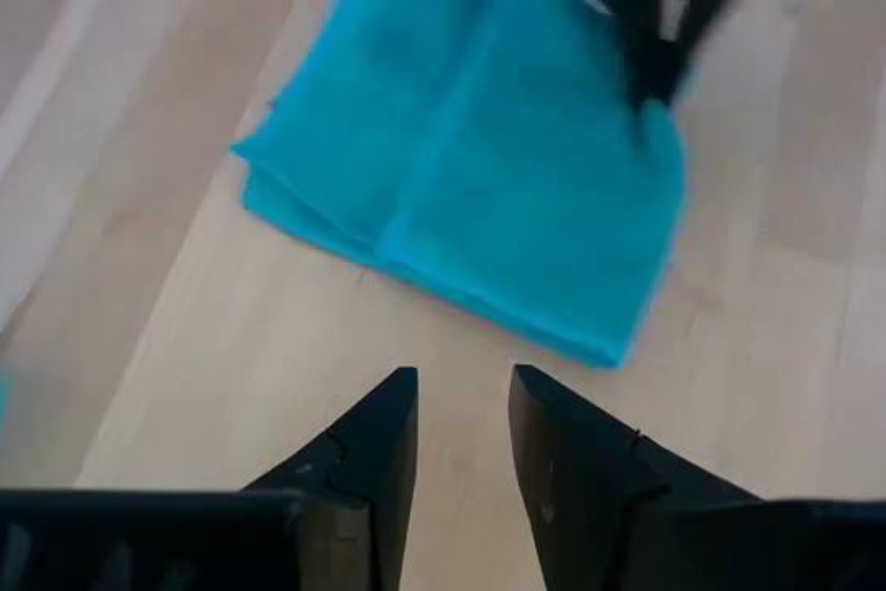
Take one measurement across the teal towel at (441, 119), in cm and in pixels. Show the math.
Real size ≈ 18.3 cm
Opposite edges: (305, 60), (675, 221)
Size in pixels = √((675 − 305)² + (221 − 60)²) = 404 px
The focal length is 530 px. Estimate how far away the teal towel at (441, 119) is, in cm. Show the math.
Distance from the camera = focal length × real size / size in pixels = 530 × 18.3 / 404 = 24.0 cm
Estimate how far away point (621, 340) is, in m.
0.224
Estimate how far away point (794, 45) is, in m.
0.267
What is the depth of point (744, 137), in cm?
25.3
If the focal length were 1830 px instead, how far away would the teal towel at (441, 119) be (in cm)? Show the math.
Distance from the camera = focal length × real size / size in pixels = 1830 × 18.3 / 404 = 82.9 cm
